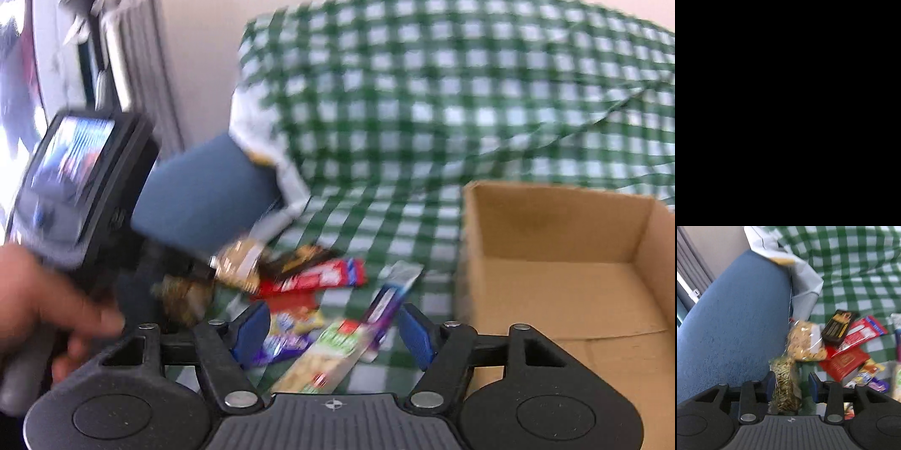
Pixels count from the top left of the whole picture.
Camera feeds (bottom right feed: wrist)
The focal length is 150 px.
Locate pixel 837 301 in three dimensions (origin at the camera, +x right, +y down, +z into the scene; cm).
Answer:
(12.1, -9.3, 34.6)

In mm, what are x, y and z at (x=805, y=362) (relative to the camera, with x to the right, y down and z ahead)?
(28, 43, 253)

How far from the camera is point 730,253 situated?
0.623m

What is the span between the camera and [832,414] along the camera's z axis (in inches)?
2.30

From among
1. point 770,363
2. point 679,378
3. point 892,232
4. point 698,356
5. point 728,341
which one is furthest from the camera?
point 892,232

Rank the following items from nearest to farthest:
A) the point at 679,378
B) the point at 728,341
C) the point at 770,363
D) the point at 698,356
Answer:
the point at 679,378 < the point at 698,356 < the point at 728,341 < the point at 770,363

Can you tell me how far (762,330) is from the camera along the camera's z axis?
20.4cm

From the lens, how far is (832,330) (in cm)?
27.1

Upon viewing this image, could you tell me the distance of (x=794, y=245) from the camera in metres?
0.355

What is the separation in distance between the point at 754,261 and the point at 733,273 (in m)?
0.058

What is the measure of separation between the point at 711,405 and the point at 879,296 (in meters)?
0.399

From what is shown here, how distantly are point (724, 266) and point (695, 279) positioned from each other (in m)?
0.176

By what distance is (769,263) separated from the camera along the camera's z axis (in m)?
0.303

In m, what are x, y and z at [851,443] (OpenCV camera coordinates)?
(0.022, 0.038, 0.039)

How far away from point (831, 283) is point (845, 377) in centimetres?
27.9

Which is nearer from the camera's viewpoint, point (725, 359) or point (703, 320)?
point (725, 359)

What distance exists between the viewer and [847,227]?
0.304m

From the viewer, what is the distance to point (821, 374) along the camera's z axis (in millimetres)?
251

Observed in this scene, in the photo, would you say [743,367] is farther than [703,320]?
No

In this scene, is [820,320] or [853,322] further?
[820,320]

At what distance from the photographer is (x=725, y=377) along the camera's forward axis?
0.138 meters

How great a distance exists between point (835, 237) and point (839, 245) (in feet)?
0.099

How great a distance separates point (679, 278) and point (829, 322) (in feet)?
1.884
